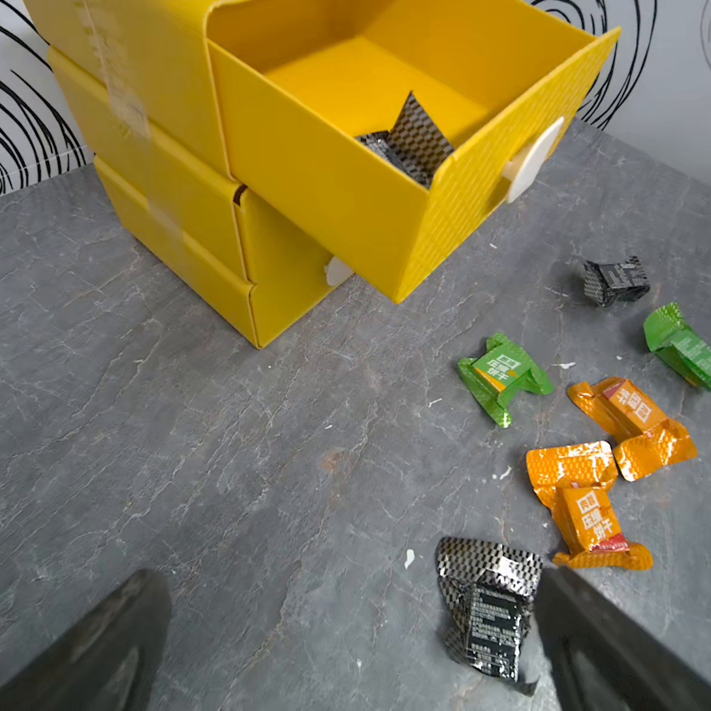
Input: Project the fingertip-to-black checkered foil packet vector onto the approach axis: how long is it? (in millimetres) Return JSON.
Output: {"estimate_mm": 92}
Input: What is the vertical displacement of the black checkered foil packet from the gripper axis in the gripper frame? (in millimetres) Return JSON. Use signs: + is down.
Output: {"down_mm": 150}
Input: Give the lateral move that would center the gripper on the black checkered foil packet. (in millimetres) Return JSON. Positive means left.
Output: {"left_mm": -86}
